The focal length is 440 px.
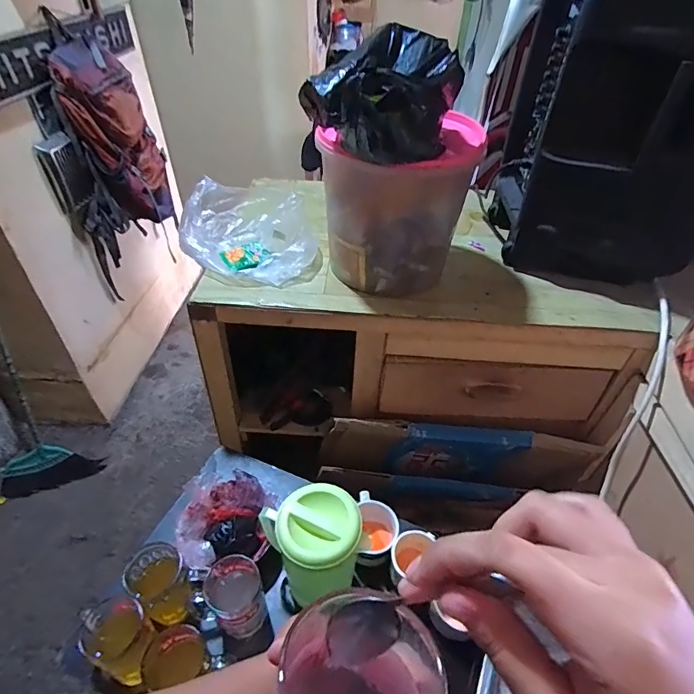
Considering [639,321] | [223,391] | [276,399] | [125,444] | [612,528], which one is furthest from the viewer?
[125,444]

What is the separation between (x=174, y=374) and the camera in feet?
6.919

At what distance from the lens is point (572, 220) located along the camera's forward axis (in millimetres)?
754

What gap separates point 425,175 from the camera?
0.673 meters

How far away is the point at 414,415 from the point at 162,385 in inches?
61.41

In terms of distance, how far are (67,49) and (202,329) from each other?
1.448m

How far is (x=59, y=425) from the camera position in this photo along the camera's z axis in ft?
5.797

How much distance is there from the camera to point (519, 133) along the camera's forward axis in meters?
0.863

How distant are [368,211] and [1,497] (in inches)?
70.96

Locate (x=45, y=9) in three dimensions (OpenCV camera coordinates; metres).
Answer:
(-1.021, -1.144, 1.501)

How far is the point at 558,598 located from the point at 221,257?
2.567ft

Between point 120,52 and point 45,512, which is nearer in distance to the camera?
point 45,512

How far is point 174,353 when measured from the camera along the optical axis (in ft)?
7.562

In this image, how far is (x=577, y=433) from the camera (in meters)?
0.903

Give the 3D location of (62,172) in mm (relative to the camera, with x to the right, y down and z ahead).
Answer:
(-977, -599, 1522)

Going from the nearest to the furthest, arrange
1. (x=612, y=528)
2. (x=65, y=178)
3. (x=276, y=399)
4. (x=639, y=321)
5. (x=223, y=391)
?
1. (x=612, y=528)
2. (x=639, y=321)
3. (x=223, y=391)
4. (x=276, y=399)
5. (x=65, y=178)

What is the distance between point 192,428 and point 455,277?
1427 millimetres

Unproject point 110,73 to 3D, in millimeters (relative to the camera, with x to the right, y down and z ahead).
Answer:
(-856, -990, 1602)

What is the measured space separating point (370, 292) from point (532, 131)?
44.6 centimetres

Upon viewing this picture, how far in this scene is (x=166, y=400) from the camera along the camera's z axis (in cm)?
202.9

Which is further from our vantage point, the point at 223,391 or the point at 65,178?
the point at 65,178

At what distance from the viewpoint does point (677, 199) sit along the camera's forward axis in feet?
2.183

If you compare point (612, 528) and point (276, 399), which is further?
point (276, 399)
